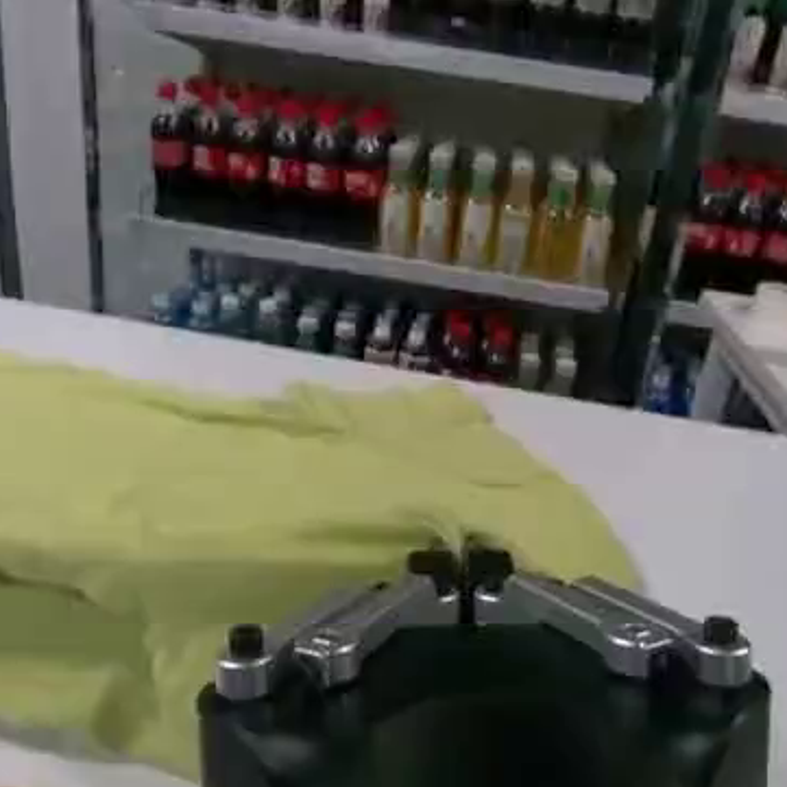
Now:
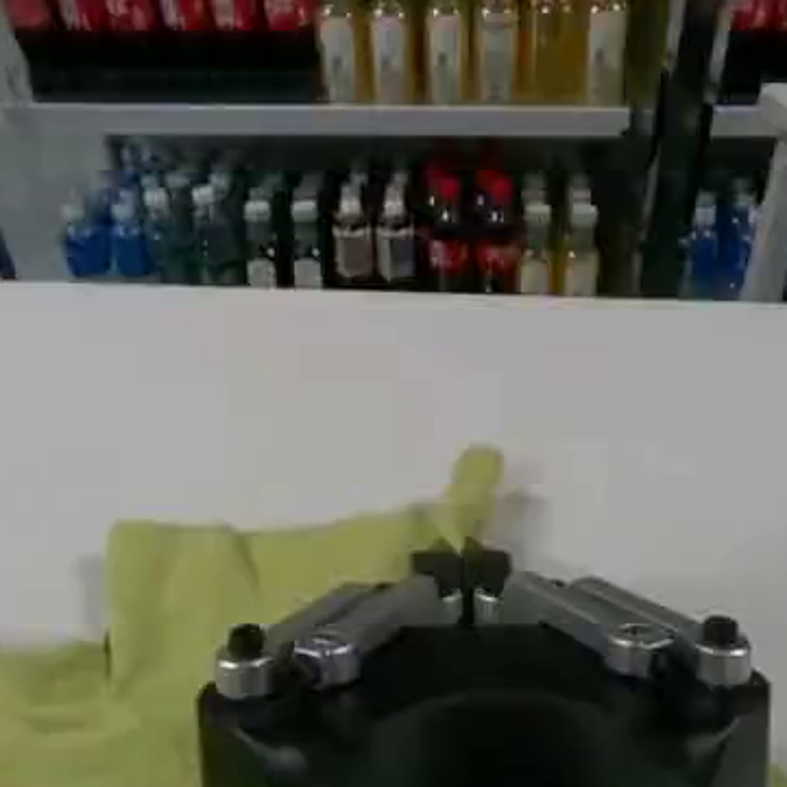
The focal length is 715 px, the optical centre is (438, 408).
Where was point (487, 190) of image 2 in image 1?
[491, 337]
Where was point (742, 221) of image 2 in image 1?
[691, 390]
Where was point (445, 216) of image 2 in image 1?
[456, 352]
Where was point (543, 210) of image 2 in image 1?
[534, 359]
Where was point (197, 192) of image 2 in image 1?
[263, 302]
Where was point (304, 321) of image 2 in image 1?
[376, 382]
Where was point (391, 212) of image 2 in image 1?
[414, 342]
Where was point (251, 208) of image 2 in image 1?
[303, 321]
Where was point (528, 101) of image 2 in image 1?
[532, 275]
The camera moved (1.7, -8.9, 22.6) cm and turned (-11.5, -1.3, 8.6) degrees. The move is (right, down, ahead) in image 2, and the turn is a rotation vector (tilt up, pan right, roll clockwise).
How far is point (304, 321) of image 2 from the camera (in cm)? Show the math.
In image 1: (376, 382)
Lens distortion: small
With the camera's turn undone = (376, 382) rotated by (11.5, 1.3, -8.6) degrees = (377, 245)
Disparity in y = 245 - 321 = -76 px
Pixels from centre = 245 - 408 = -163 px
Depth = (focal length * move down - pixels from centre * move ahead) / disparity = (715 * (-8.9) - (-163) * 22.6) / (-76) = (-6363.5 - (-3683.8)) / (-76) = -2679.7 / (-76) = 35.3 cm
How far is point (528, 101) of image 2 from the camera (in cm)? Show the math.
In image 1: (532, 275)
Lens distortion: small
With the camera's turn undone = (532, 275) rotated by (11.5, 1.3, -8.6) degrees = (521, 103)
Disparity in x = 521 - 528 = -7 px, too small to triangulate
Depth by eye ≈ 99.3 cm
